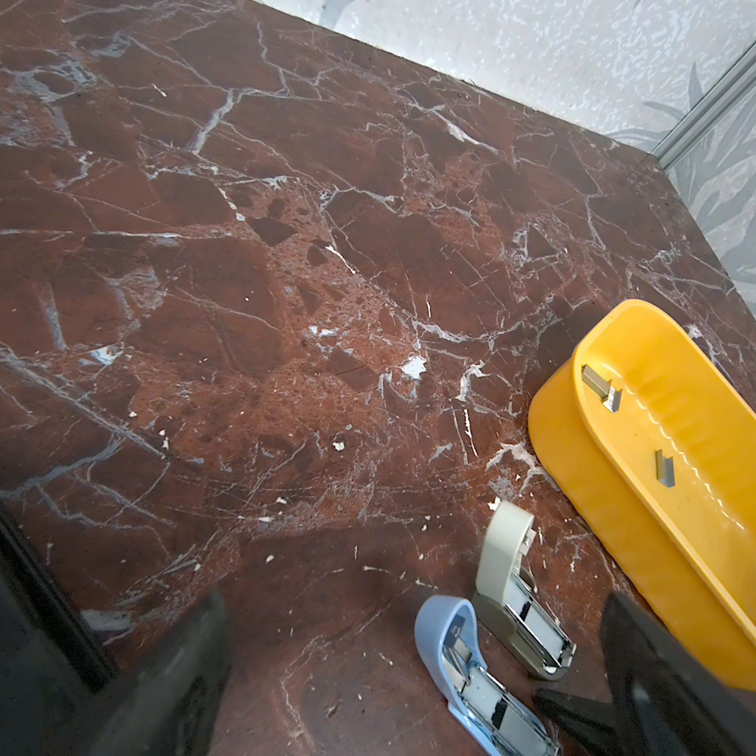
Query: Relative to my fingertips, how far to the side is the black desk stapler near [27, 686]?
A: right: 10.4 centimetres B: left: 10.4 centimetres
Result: B
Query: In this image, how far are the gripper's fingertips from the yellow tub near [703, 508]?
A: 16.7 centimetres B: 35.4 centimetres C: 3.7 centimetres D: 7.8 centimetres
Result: B
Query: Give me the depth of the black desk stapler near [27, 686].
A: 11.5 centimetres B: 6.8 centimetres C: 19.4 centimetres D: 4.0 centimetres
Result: A
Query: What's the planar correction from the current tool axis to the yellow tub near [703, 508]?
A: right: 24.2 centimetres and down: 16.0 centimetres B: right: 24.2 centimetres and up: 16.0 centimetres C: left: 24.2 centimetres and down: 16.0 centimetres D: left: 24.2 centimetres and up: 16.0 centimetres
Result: A
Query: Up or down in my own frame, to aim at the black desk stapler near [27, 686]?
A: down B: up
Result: A
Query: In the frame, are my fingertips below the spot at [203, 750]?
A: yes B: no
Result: B
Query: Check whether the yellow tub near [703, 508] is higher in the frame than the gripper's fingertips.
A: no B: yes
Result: B
